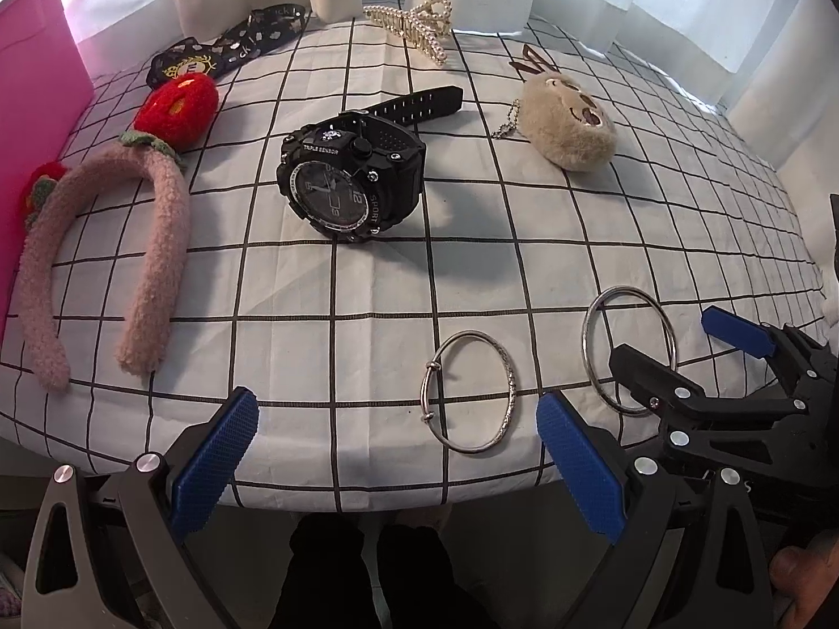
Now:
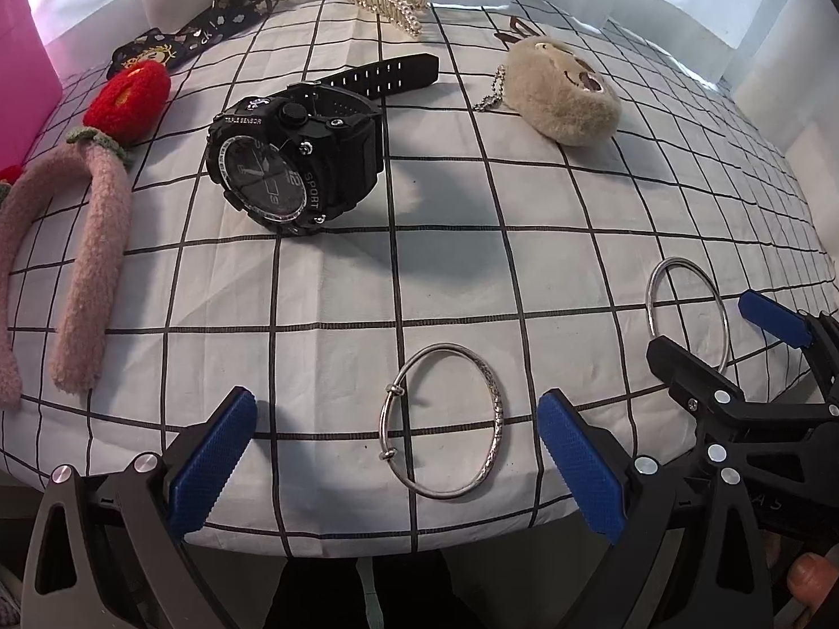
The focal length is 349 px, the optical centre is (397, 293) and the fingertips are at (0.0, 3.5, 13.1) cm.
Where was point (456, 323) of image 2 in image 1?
[479, 315]
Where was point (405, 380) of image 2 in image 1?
[440, 359]
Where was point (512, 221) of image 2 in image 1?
[523, 235]
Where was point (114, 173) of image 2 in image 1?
[176, 178]
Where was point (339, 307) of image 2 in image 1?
[388, 301]
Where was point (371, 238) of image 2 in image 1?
[411, 246]
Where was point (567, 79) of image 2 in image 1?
[571, 115]
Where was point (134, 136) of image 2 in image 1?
[188, 144]
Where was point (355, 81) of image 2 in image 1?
[394, 110]
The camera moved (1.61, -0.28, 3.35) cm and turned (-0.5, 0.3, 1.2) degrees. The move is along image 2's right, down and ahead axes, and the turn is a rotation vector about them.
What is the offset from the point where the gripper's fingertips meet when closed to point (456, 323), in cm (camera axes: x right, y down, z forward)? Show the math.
Match in image 1: (479, 315)
Lens distortion: too large to triangulate
Estimated depth: about 12.7 cm
Right of the camera = (x - centre x) * depth / focal length = (456 - 397) * 12.7 / 349 = 2.1 cm
Down from the camera = (y - centre y) * depth / focal length = (323 - 293) * 12.7 / 349 = 1.1 cm
From the fingertips = (right, down, depth) - fingertips = (2.1, 1.1, 12.7) - (0.0, 3.5, 13.1) = (2.1, -2.4, -0.4) cm
Would the fingertips close on that exact spot? no
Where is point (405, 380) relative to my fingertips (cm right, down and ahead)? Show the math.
Match in image 1: (440, 359)
Lens distortion: small
Without the rotation = (440, 359) rotated by (0.5, -0.3, -1.2) degrees = (439, 355)
Disparity in x = 439 - 405 = 34 px
Pixels from centre = 439 - 397 = 42 px
Depth = (focal length * move right - pixels from centre * move ahead) / disparity = (349 * 1.61 - 42 * 3.35) / 34 = (561.89 - 140.7) / 34 = 421.19 / 34 = 12.4 cm
Right of the camera = (x - centre x) * depth / focal length = (405 - 397) * 12.4 / 349 = 0.3 cm
Down from the camera = (y - centre y) * depth / focal length = (380 - 293) * 12.4 / 349 = 3.1 cm
From the fingertips = (right, down, depth) - fingertips = (0.3, 3.1, 12.4) - (0.0, 3.5, 13.1) = (0.3, -0.4, -0.7) cm
Would the fingertips close on that exact spot? yes
